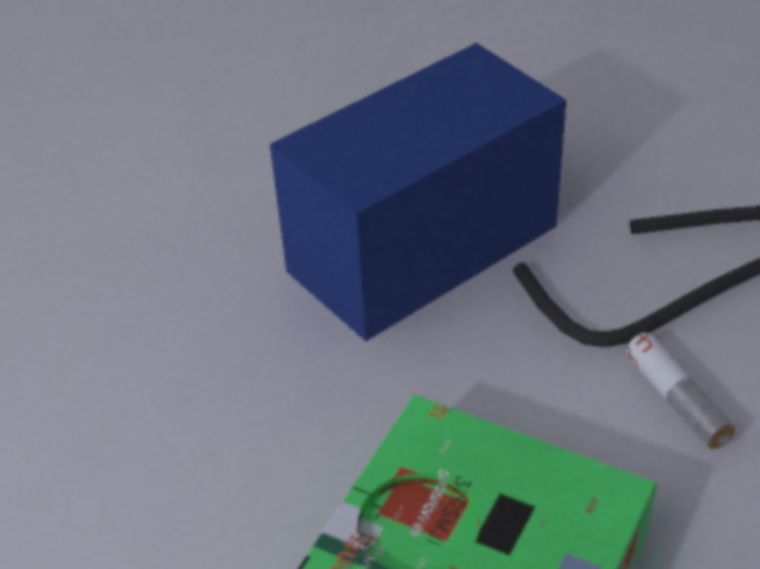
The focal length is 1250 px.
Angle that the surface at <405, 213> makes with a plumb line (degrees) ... 0
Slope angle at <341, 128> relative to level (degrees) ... 0
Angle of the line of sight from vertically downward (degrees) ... 46
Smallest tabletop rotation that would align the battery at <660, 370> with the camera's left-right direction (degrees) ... 64
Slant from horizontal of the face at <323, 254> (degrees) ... 90
